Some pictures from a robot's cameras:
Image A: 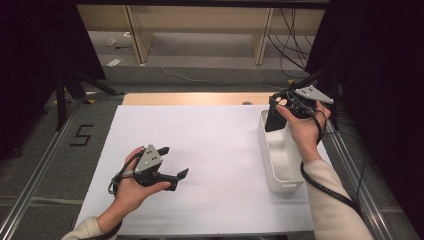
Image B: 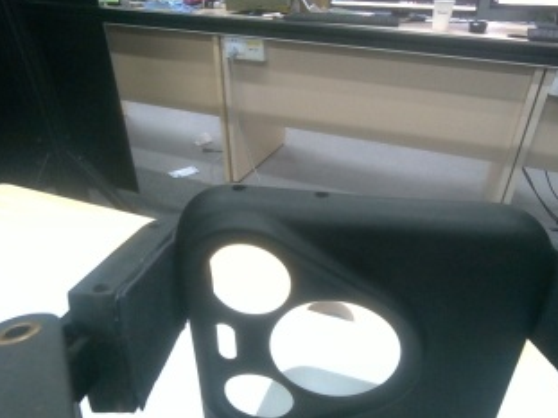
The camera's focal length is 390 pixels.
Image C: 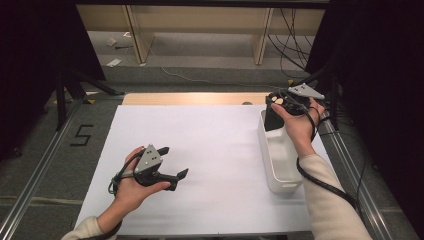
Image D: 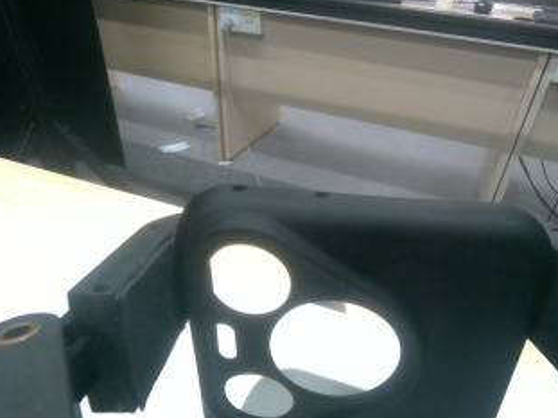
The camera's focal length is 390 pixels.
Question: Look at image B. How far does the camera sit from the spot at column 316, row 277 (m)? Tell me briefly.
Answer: Looks like 0.08m.

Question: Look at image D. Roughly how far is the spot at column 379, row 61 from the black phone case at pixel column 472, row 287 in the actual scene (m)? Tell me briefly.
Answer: 1.45m or so.

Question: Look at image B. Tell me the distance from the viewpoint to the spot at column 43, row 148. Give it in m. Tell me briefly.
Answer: Close to 1.49m.

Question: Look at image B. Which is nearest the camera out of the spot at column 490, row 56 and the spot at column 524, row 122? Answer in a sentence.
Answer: I'd say the spot at column 490, row 56.

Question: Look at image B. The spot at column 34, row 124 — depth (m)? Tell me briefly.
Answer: Depth: 1.44m.

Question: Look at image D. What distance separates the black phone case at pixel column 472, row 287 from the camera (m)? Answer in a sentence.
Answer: It's 0.08m away.

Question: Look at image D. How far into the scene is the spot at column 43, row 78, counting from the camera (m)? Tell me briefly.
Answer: Roughly 1.39m from the viewpoint.

